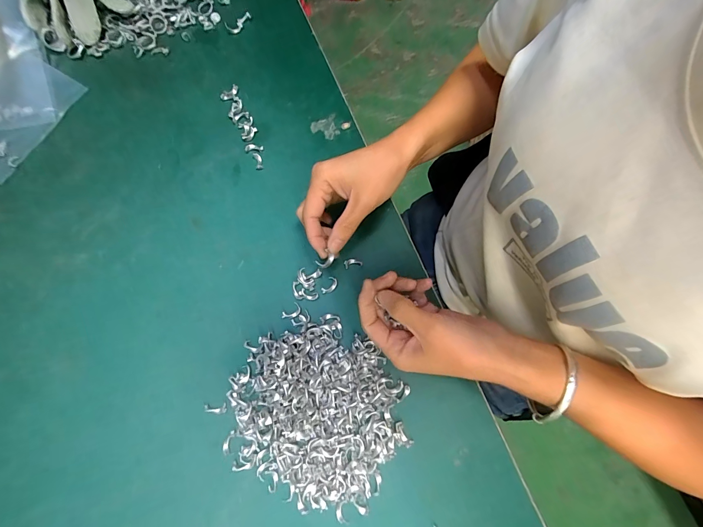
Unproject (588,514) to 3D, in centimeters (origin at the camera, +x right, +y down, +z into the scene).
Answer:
(63.5, 67.3, 88.5)

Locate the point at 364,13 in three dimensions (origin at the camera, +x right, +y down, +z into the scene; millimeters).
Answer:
(57, -1106, 1466)

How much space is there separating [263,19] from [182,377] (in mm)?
454

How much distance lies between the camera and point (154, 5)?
440mm

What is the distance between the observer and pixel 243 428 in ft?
0.969

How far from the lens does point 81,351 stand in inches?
12.67

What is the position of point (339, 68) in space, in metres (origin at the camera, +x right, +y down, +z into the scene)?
(-0.051, -0.820, 1.394)

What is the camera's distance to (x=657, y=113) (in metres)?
0.164

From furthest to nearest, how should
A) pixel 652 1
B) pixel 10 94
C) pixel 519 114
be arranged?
pixel 10 94 → pixel 519 114 → pixel 652 1

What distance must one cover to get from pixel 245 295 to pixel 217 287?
0.031 meters

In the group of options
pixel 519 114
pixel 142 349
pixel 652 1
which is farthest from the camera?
pixel 142 349

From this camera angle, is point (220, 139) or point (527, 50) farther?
point (220, 139)

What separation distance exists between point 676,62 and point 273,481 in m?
0.385

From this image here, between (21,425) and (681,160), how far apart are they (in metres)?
0.522

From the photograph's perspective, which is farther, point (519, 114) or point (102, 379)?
point (102, 379)

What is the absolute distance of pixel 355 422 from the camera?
299 millimetres

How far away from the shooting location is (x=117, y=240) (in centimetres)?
35.2

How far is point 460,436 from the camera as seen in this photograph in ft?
0.995

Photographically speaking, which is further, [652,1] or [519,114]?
[519,114]

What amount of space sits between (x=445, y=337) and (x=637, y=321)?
107 mm

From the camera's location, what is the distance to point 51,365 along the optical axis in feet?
1.043

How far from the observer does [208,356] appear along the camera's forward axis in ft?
1.049
